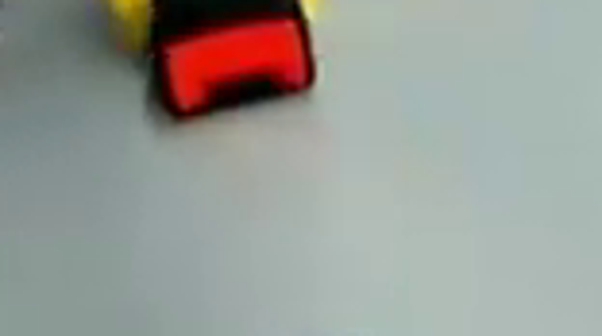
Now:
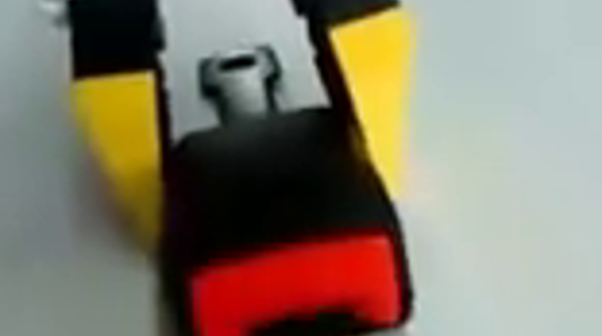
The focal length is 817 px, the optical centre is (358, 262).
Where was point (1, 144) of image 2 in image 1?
[30, 12]
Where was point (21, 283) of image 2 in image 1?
[50, 92]
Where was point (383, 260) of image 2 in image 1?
[300, 29]
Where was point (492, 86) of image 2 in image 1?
out of view
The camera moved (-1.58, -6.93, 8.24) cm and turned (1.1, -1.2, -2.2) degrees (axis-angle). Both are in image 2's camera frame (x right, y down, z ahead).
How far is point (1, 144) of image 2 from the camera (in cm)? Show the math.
Match in image 1: (30, 12)
Lens distortion: too large to triangulate
Depth by eye: about 27.2 cm
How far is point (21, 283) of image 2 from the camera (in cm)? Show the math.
Match in image 1: (50, 92)
Lens distortion: too large to triangulate
Depth by eye: about 21.2 cm
